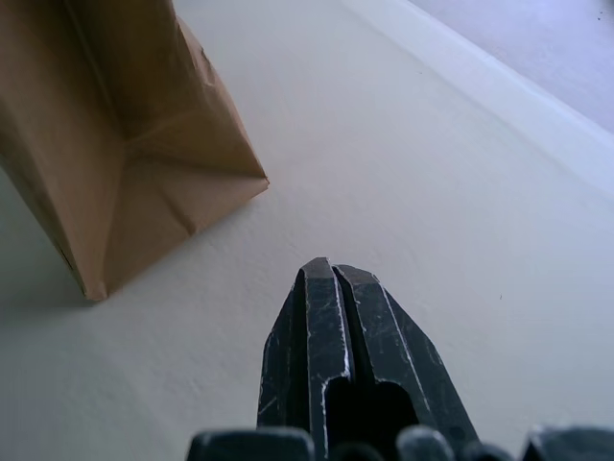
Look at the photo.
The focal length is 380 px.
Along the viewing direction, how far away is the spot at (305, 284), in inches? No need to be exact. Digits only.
3
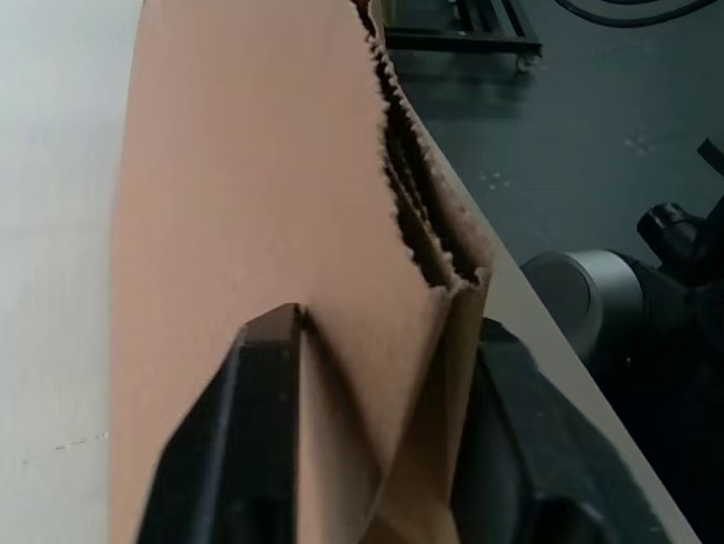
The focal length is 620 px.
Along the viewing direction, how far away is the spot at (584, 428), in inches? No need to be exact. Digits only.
3
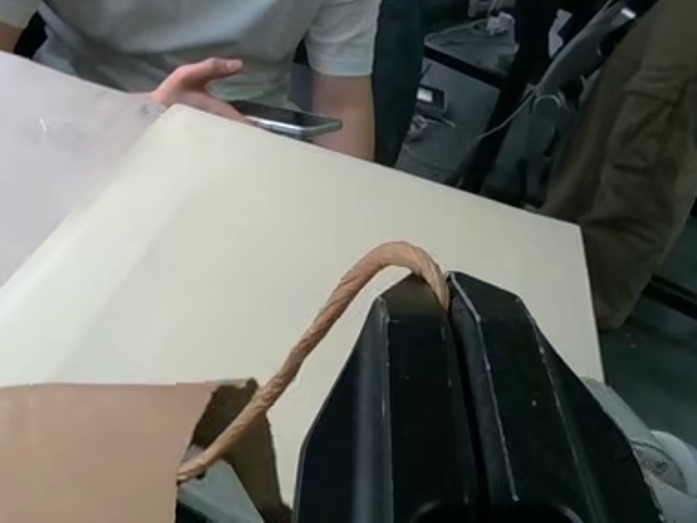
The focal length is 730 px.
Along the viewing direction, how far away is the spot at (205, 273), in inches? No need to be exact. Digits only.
19
